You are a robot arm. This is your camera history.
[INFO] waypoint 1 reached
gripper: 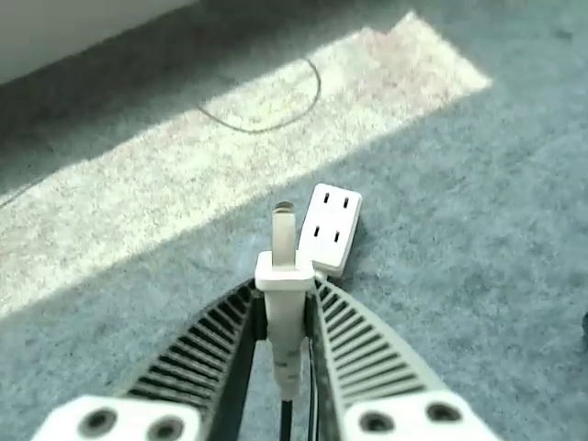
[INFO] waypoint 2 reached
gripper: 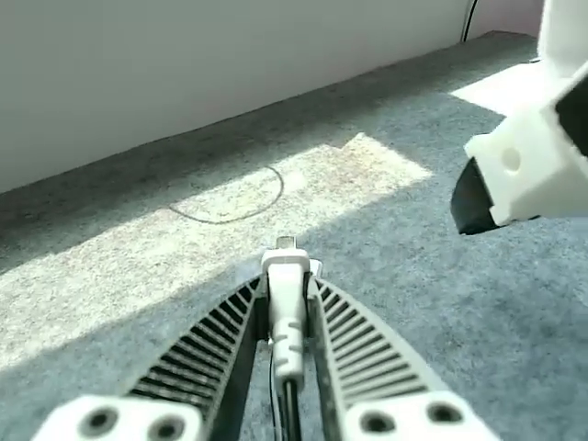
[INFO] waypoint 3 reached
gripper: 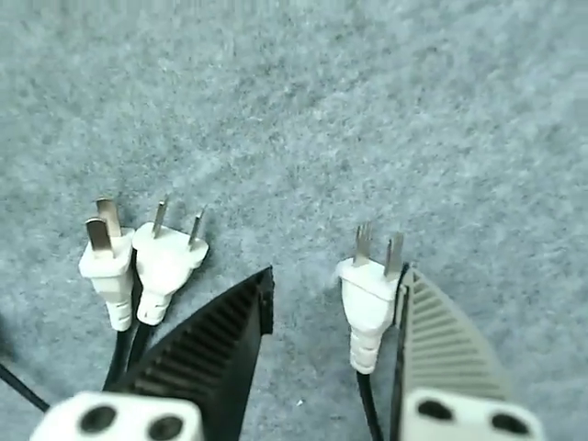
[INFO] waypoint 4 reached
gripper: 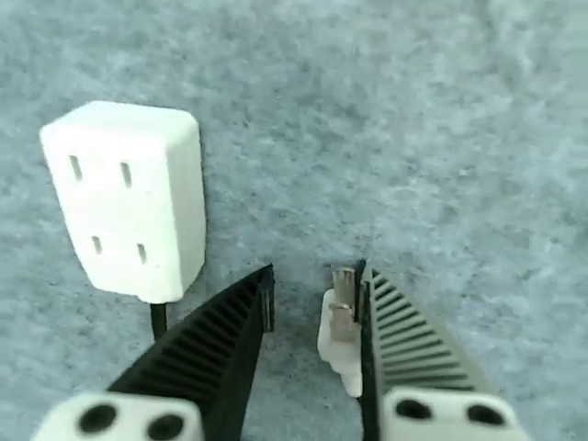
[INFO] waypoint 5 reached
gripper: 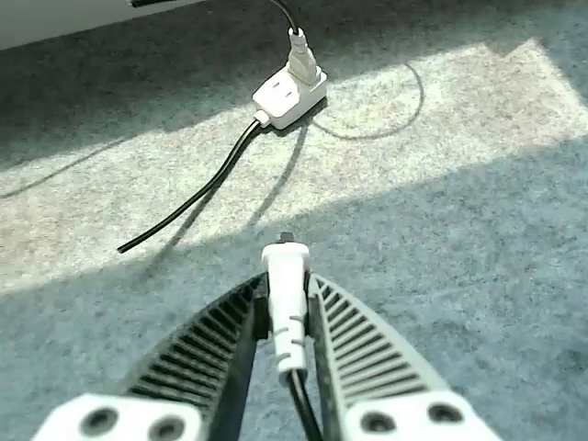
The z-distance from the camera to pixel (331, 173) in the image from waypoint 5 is 10.9 inches.
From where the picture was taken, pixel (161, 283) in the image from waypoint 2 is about 11.0 inches away.
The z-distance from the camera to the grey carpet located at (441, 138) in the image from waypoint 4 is 3.8 inches.
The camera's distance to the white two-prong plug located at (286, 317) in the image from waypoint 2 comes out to 4.8 inches.
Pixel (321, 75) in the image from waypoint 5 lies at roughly 11.4 inches from the camera.
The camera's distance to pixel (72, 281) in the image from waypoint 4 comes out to 5.6 inches.
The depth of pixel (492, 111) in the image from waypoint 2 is 17.2 inches.
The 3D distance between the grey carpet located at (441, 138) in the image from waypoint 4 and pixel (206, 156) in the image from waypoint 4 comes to 2.3 inches.
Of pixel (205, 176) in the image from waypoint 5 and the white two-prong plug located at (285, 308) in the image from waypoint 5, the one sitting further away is pixel (205, 176) in the image from waypoint 5.
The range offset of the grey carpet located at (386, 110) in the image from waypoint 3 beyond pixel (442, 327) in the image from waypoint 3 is 1.1 inches.
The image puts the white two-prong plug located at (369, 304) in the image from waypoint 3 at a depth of 5.4 inches.
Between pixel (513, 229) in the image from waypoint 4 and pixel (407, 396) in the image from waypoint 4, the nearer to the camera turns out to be pixel (407, 396) in the image from waypoint 4.
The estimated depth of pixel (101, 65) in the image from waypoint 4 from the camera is 3.8 inches.
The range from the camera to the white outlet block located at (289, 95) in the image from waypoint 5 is 11.2 inches.
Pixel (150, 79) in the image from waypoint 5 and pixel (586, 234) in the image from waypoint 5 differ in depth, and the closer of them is pixel (586, 234) in the image from waypoint 5.
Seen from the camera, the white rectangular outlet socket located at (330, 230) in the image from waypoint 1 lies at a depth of 9.5 inches.
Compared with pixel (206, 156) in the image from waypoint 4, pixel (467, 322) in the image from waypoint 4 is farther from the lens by 0.8 inches.
